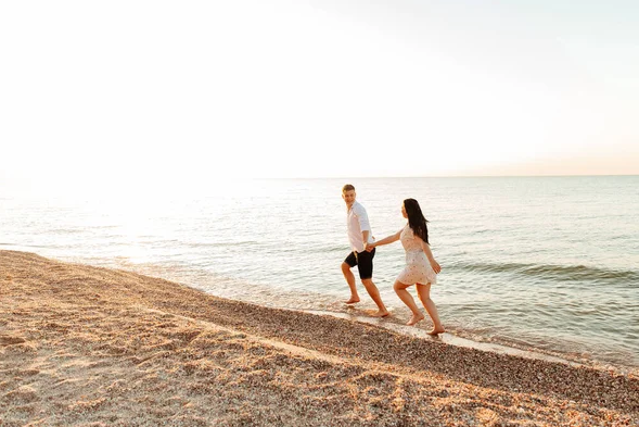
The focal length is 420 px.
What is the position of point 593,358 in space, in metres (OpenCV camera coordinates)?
(4.22, 2.22, 6.42)

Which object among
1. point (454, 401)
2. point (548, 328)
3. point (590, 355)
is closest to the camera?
point (454, 401)

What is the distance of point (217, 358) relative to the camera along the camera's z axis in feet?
16.5

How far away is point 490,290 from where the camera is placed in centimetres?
1055

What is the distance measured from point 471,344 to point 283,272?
288 inches

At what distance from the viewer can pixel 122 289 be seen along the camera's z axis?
30.6 ft

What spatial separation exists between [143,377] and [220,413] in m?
1.18

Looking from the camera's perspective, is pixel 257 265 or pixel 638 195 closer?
pixel 257 265

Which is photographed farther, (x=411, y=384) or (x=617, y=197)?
(x=617, y=197)

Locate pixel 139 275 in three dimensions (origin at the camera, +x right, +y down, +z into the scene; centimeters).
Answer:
(-515, 177, 1204)

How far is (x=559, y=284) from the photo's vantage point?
11186mm

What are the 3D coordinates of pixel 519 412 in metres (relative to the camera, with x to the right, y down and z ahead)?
(1.87, 1.86, 3.92)

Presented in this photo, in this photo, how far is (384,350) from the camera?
243 inches

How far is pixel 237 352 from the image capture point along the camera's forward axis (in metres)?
5.19

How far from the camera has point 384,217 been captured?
118 ft

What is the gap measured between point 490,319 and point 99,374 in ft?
22.3

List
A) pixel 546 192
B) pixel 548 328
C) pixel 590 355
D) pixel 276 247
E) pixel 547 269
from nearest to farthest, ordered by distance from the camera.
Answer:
pixel 590 355
pixel 548 328
pixel 547 269
pixel 276 247
pixel 546 192

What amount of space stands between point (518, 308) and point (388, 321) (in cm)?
307

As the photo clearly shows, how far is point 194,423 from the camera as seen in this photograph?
12.0 feet

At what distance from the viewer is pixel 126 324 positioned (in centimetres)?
623

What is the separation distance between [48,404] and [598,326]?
862 centimetres

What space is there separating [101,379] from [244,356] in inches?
60.3

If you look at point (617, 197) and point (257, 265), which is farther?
point (617, 197)
